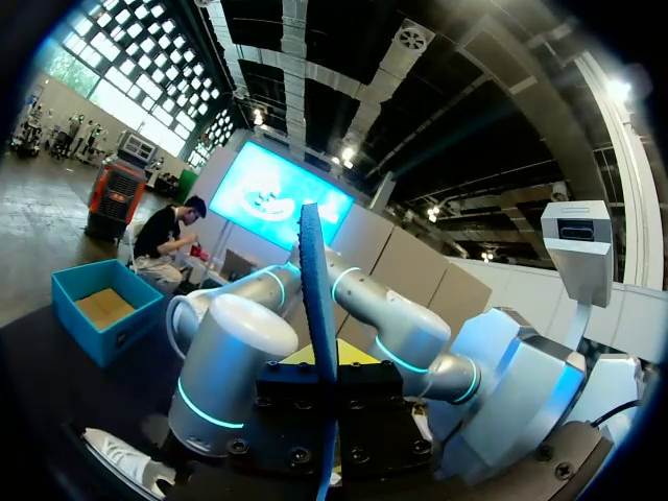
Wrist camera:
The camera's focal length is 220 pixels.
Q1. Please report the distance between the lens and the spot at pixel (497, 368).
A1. ~0.33 m

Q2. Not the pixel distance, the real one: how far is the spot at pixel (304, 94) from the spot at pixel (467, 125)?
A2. ~4.32 m

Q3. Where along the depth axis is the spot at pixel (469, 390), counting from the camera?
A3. ~0.37 m

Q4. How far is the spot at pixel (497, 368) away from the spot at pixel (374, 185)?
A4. ~8.51 m

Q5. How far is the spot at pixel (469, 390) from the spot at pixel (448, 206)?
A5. ~7.80 m

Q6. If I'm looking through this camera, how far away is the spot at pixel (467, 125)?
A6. ~3.50 m

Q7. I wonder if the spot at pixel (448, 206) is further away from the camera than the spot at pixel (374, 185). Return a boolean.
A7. false

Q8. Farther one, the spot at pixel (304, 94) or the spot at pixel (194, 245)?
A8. the spot at pixel (304, 94)

